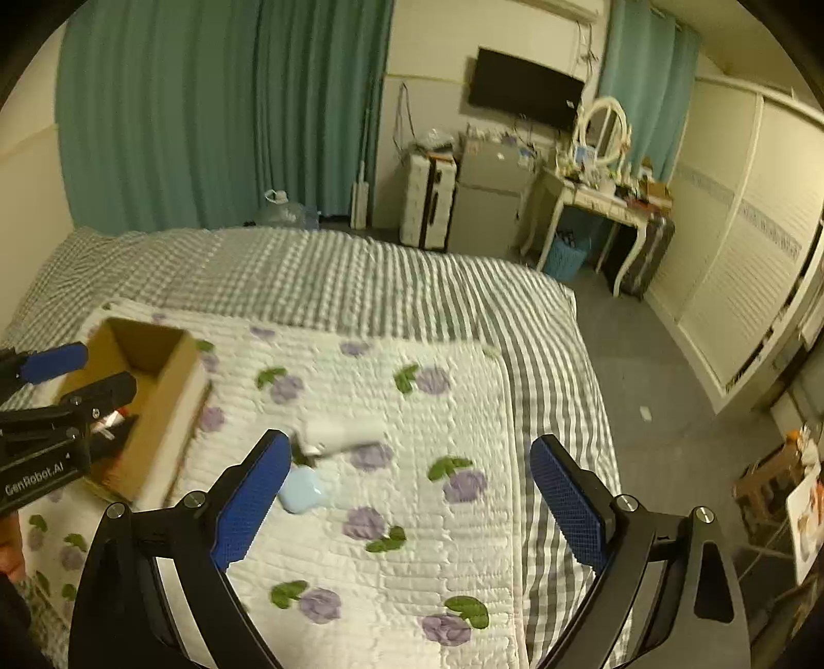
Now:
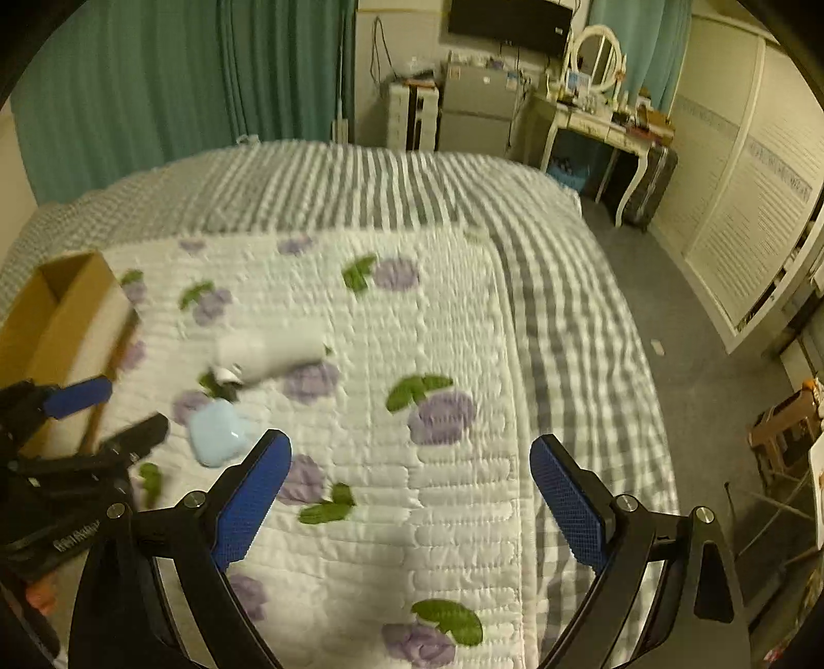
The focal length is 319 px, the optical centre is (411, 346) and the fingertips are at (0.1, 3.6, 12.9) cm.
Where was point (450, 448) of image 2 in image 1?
[470, 504]
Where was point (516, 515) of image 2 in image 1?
[510, 544]
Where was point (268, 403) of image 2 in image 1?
[338, 469]
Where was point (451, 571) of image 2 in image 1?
[470, 578]
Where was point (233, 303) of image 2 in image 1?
[305, 389]
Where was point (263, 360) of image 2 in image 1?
[341, 441]
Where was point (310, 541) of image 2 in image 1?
[374, 563]
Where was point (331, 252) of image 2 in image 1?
[384, 359]
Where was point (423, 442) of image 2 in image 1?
[453, 500]
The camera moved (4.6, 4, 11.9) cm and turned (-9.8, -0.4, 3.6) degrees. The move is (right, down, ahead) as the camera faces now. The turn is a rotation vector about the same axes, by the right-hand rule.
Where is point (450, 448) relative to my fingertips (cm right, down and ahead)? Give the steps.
Same point in image 1: (470, 504)
Lens distortion: too large to triangulate
Depth by eye ~ 19.6 cm
Right of the camera ~ 2.5 cm
Down from the camera ~ 6.6 cm
From the fingertips = (right, down, depth) - fingertips = (2.5, 6.6, 19.6) - (0.1, 3.6, 12.9) = (2.4, 3.0, 6.7) cm
Would the fingertips close on that exact spot? no
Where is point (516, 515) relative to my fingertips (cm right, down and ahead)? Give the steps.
Same point in image 1: (510, 544)
Lens distortion: too large to triangulate
Depth by eye ~ 16.4 cm
Right of the camera ~ 6.3 cm
Down from the camera ~ 10.1 cm
From the fingertips = (right, down, depth) - fingertips = (6.3, 10.1, 16.4) - (0.1, 3.6, 12.9) = (6.2, 6.5, 3.5) cm
Would the fingertips close on that exact spot? no
